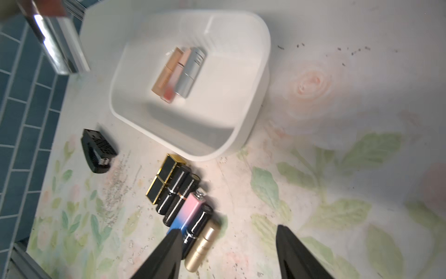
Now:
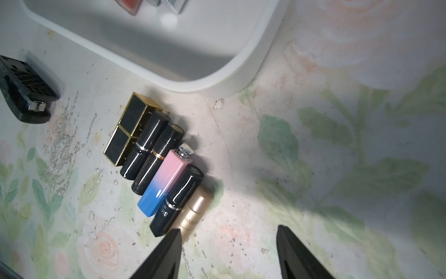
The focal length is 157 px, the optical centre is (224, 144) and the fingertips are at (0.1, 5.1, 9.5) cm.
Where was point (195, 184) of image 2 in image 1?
[207, 218]
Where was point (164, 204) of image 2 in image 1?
[185, 233]
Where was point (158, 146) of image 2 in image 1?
[182, 189]
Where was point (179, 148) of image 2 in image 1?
[196, 191]
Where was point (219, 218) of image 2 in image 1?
[225, 246]
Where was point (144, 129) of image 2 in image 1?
[173, 178]
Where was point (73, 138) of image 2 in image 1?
[123, 183]
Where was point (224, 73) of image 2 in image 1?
[226, 144]
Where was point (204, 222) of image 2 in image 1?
[213, 249]
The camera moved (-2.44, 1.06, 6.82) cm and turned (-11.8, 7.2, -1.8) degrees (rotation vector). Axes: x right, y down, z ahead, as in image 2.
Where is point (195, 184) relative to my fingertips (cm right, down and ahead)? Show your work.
Match in image 1: (207, 218)
Lens distortion: small
Without the rotation = (207, 218) rotated by (11.8, -7.2, 1.8) degrees = (187, 182)
Parallax in x = 187 − 195 = -8 px, too small to triangulate
Depth by eye ≈ 14.9 cm
Right of the camera ≈ -2.8 cm
Down from the camera ≈ 3.6 cm
Offset = (right, down, depth) − fingertips = (-2.8, 3.6, 14.9) − (0.1, 5.1, 9.5) = (-2.9, -1.5, 5.4) cm
Between the fingers? no
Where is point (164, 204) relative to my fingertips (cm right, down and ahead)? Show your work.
Match in image 1: (185, 233)
Lens distortion: small
Without the rotation = (185, 233) rotated by (11.8, -7.2, 1.8) degrees = (166, 195)
Parallax in y = 195 − 204 = -9 px, too small to triangulate
Depth by eye ≈ 15.4 cm
Right of the camera ≈ -5.9 cm
Down from the camera ≈ 5.5 cm
Offset = (right, down, depth) − fingertips = (-5.9, 5.5, 15.4) − (0.1, 5.1, 9.5) = (-6.0, 0.4, 5.9) cm
Between the fingers? no
